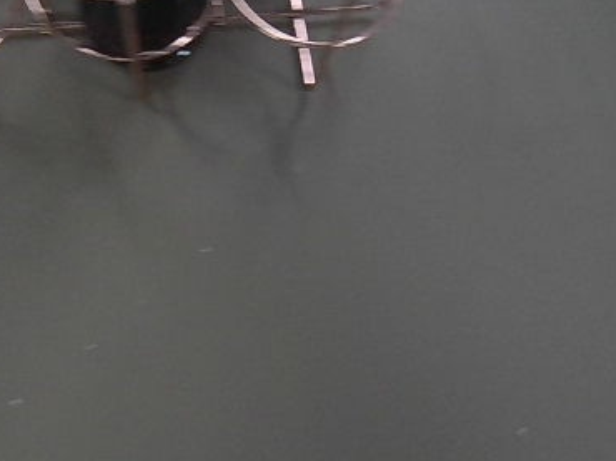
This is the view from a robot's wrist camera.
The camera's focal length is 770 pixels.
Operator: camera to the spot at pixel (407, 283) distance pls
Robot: Maybe 393 millimetres.
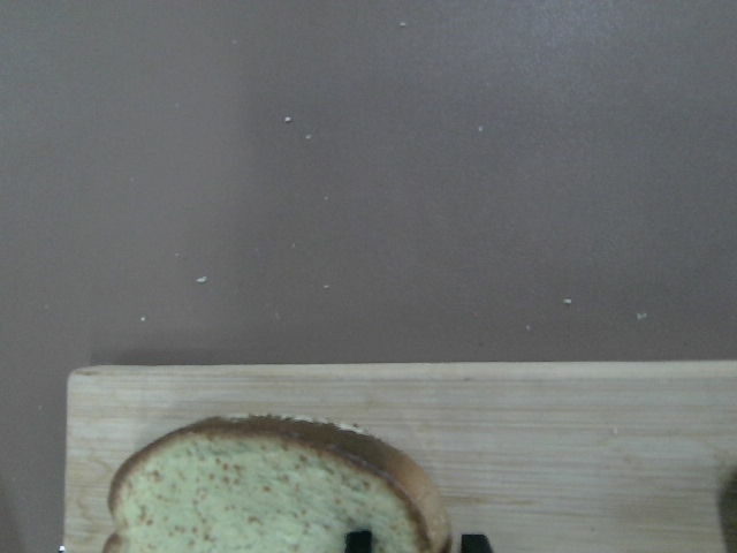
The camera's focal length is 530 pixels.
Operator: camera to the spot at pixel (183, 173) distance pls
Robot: Maybe 214 millimetres.
